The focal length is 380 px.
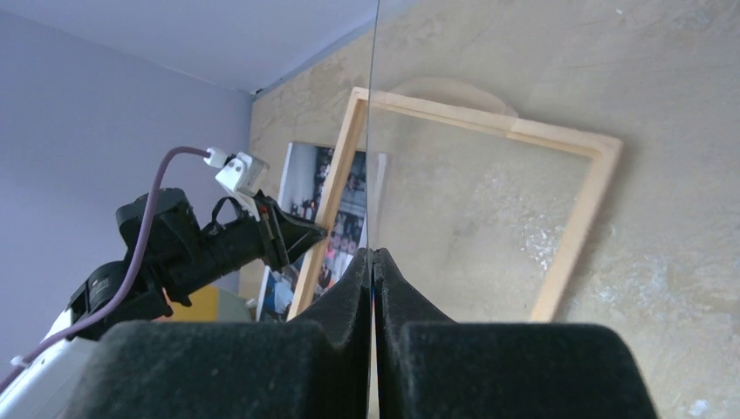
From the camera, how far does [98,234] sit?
2.503ft

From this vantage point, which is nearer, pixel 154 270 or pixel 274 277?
pixel 154 270

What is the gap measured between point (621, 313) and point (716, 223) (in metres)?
0.103

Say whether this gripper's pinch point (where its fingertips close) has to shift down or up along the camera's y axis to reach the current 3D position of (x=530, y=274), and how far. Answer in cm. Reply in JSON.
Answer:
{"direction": "down", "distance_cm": 4.7}

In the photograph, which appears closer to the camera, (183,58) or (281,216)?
(281,216)

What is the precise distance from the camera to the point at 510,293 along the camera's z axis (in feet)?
1.356

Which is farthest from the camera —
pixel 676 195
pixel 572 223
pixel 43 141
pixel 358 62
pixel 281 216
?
pixel 43 141

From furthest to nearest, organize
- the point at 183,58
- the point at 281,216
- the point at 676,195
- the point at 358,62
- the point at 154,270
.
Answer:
the point at 183,58, the point at 358,62, the point at 281,216, the point at 154,270, the point at 676,195

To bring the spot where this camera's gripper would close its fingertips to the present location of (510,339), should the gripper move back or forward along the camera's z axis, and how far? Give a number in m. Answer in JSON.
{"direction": "back", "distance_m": 0.117}

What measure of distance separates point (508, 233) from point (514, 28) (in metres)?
0.240

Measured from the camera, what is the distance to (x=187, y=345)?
0.033 m

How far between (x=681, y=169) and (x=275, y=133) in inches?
29.09

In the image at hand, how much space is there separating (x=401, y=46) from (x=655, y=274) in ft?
1.474

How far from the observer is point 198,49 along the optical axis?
0.784 meters

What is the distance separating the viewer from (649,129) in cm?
33.3

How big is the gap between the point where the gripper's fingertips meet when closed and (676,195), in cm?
30.3

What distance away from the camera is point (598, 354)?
32 mm

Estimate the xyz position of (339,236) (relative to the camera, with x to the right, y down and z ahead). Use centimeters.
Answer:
(-6.2, 3.5, 63.6)

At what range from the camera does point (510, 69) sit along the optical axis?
1.440 feet

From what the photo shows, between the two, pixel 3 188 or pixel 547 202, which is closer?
pixel 547 202

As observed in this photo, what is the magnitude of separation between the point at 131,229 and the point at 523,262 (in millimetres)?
400

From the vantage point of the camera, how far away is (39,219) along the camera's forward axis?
70.4 cm

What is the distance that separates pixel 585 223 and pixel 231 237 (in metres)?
0.377

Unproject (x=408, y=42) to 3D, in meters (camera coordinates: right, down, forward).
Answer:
(0.048, -0.261, 0.568)

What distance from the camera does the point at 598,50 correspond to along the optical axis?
370mm

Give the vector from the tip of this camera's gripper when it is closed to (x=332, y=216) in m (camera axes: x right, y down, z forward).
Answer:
(-0.063, -0.015, 0.397)

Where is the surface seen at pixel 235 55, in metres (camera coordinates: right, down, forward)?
(-0.302, -0.342, 0.803)
